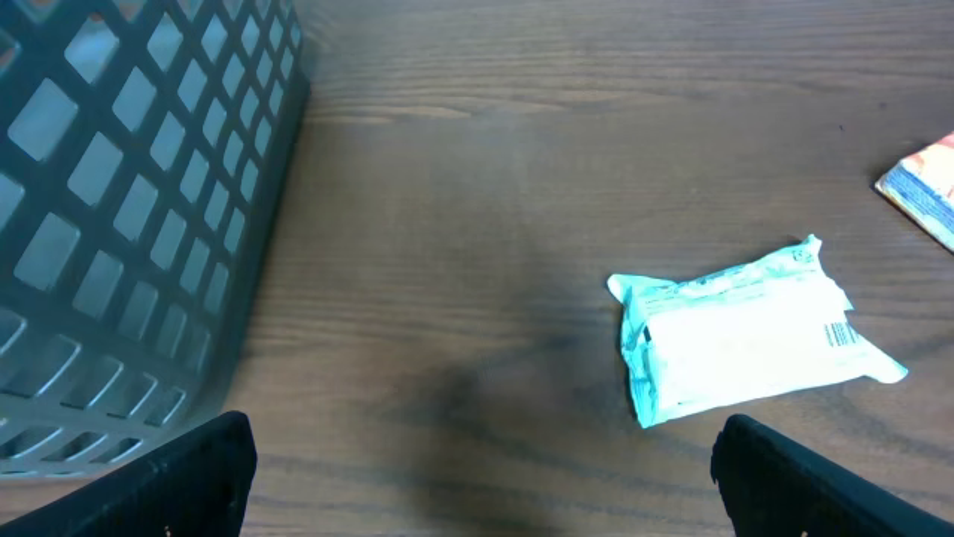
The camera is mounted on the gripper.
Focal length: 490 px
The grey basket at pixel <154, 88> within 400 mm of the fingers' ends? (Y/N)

Y

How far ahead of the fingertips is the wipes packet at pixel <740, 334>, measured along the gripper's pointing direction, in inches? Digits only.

5.1

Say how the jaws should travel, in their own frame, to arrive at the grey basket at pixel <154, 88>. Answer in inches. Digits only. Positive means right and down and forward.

(-5.3, -2.0, 5.5)

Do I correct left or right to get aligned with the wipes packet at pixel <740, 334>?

right

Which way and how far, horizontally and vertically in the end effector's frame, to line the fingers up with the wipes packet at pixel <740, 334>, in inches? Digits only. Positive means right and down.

(5.1, 2.4)

